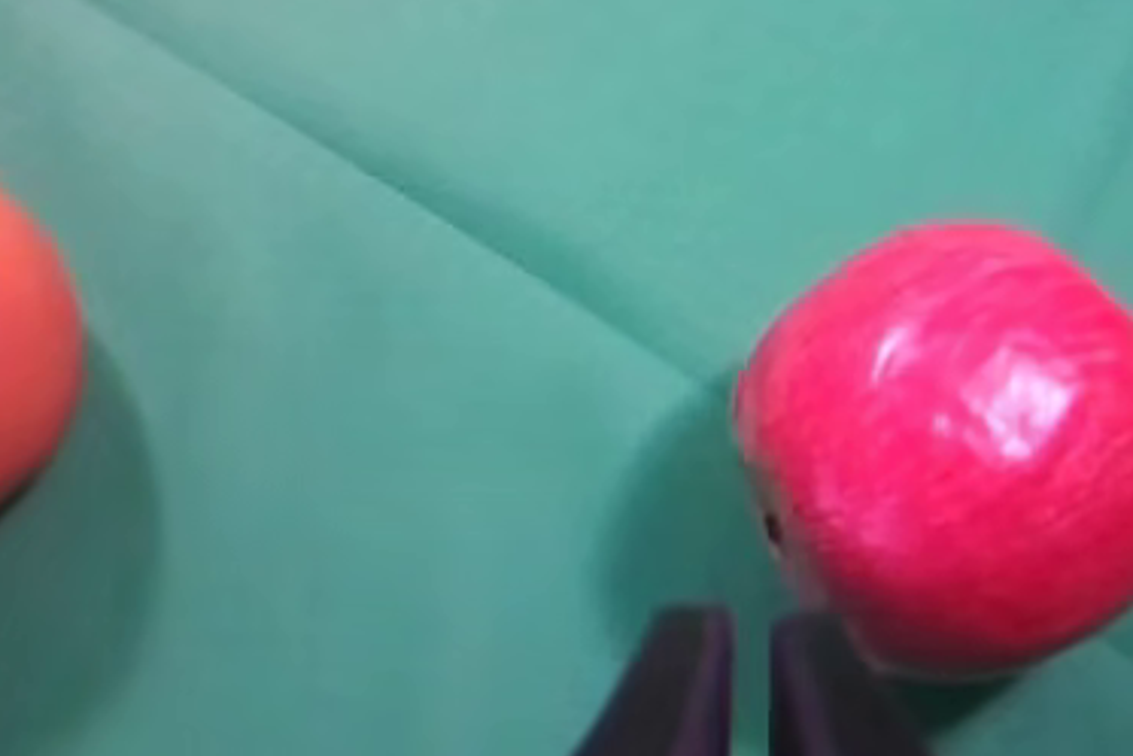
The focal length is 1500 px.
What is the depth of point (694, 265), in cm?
30.9
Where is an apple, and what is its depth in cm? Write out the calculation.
Location: (958, 447)
Endpoints: (840, 271), (1099, 627)
Apparent size = sqrt((1099 - 840)**2 + (627 - 271)**2) = 440 px
Physical size ~ 6.9 cm
Distance from the camera = focal length * physical size / apparent size = 1500 * 6.9 / 440 = 23.5 cm
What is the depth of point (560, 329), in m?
0.30
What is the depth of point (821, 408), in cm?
23.1
